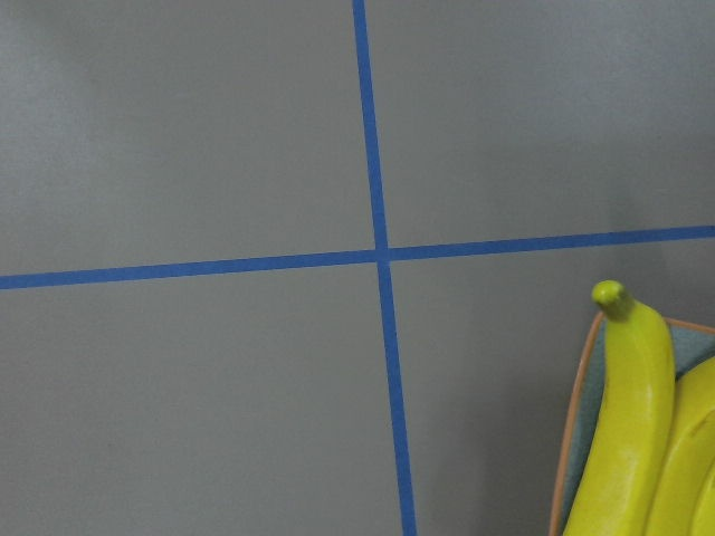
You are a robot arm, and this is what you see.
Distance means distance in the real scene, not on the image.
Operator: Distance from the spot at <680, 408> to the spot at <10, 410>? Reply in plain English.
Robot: In the real scene, the spot at <10, 410> and the spot at <680, 408> are separated by 45.7 cm, point to point.
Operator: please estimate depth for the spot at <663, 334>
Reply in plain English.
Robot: In camera coordinates, the spot at <663, 334> has a depth of 30.8 cm.
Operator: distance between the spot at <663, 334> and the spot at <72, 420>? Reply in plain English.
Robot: The straight-line distance between the spot at <663, 334> and the spot at <72, 420> is 39.9 cm.
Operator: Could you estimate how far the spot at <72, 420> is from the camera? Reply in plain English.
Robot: Seen from the camera, the spot at <72, 420> lies at a depth of 37.3 cm.
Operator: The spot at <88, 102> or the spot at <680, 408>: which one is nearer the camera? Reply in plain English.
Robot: Comparing the spot at <88, 102> with the spot at <680, 408>, the nearer to the camera is the spot at <680, 408>.
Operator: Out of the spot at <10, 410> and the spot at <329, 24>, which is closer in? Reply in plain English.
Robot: Looking at the spot at <10, 410> and the spot at <329, 24>, what sits nearer the lens is the spot at <10, 410>.
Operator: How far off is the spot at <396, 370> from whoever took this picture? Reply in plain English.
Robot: From the viewpoint of this photo, the spot at <396, 370> is 38.9 cm away.
